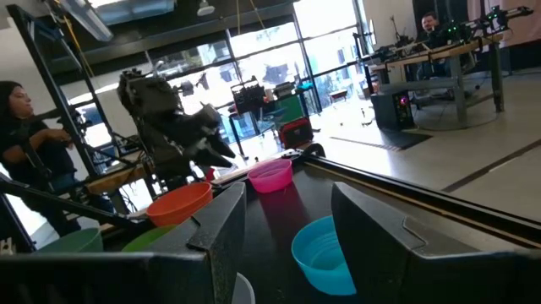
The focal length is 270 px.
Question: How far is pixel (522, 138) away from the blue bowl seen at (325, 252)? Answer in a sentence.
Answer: My estimate is 2.72 m.

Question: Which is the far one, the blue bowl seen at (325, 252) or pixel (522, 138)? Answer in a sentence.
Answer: I think pixel (522, 138).

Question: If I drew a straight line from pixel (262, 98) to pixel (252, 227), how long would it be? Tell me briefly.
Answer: About 3.28 m.

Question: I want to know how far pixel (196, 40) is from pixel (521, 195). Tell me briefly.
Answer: Roughly 3.93 m.

